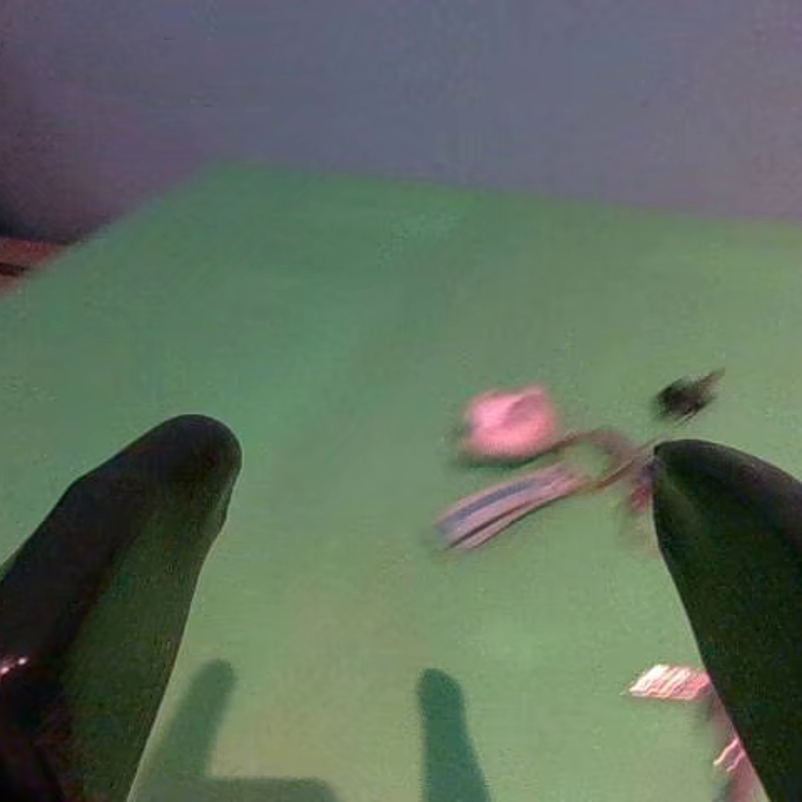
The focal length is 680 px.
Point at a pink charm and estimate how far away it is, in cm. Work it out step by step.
Location: (513, 425)
Edges: (466, 427), (556, 419)
Size in the image = sqrt((556 - 466)^2 + (427 - 419)^2) = 90 px
Real size ≈ 3.8 cm
Distance from the camera = focal length * real size / size in the image = 680 * 3.8 / 90 = 28.7 cm
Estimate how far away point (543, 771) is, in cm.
20.7
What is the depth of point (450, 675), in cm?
23.0
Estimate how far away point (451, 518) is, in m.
0.27
